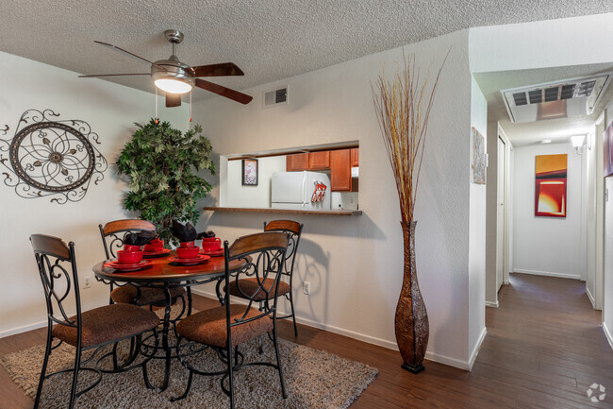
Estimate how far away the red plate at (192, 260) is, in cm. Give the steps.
Opposite edges: (169, 261), (210, 259)
Physical size: about 24.9 cm
Size in pixels = sqrt((210 - 169)^2 + (261 - 259)^2) = 41 px
Focal length: about 340 px
Distance = focal length * physical size / size in pixels = 340 * 24.9 / 41 = 206.5 cm
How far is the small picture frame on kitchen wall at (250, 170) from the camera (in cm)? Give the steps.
Opposite edges: (250, 158), (249, 186)
Physical size: about 40.1 cm
Size in pixels = sqrt((250 - 249)^2 + (186 - 158)^2) = 28 px
Distance = focal length * physical size / size in pixels = 340 * 40.1 / 28 = 486.9 cm
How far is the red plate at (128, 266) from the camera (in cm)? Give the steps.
Opposite edges: (104, 266), (152, 265)
Physical size: about 27.3 cm
Size in pixels = sqrt((152 - 104)^2 + (266 - 265)^2) = 48 px
Distance = focal length * physical size / size in pixels = 340 * 27.3 / 48 = 193.4 cm
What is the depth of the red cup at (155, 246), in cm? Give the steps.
Opposite edges: (145, 245), (163, 245)
Physical size: about 13.4 cm
Size in pixels = 163 - 145 = 18 px
Distance = focal length * physical size / size in pixels = 340 * 13.4 / 18 = 253.1 cm
